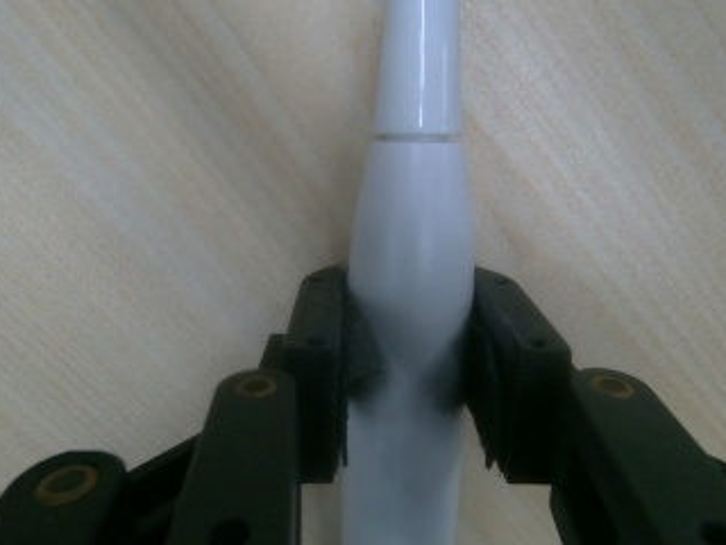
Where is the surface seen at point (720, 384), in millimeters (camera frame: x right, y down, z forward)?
(87, 27, 120)

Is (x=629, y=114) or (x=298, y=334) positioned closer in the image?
(x=298, y=334)

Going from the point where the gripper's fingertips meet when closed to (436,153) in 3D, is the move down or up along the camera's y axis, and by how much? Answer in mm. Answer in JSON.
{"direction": "up", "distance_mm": 27}

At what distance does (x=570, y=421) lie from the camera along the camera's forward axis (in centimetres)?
6.9

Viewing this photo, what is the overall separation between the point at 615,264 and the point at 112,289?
114 millimetres

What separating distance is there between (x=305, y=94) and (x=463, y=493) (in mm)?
106

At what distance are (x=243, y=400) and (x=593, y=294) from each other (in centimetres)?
8.4

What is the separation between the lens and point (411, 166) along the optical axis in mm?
78

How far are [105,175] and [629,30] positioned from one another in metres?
0.110

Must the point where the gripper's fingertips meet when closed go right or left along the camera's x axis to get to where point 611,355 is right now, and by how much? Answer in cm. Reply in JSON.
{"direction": "right", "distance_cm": 5.2}

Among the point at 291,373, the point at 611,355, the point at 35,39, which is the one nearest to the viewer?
the point at 291,373

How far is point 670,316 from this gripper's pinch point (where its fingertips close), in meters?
0.064

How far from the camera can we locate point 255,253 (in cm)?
10.9

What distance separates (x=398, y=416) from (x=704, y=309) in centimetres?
8.0

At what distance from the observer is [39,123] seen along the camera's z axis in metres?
0.100

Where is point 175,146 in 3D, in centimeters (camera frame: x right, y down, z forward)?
(-3.9, -2.6, 10.2)

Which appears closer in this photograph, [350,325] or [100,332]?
[350,325]

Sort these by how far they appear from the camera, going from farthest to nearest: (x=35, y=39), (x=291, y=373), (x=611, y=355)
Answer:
(x=611, y=355) > (x=35, y=39) > (x=291, y=373)

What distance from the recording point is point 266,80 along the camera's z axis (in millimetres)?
98

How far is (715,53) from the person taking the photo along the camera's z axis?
0.319 ft

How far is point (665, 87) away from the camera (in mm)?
99

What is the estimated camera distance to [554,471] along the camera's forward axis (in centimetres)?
7.5

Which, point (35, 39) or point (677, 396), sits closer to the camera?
point (35, 39)

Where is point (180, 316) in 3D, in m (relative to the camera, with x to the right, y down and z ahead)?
(-0.042, 0.010, 0.113)

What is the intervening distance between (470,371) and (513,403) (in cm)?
1.6

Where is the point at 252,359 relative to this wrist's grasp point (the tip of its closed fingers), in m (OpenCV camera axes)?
(-0.034, 0.012, 0.005)

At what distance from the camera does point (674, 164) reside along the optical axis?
0.341 ft
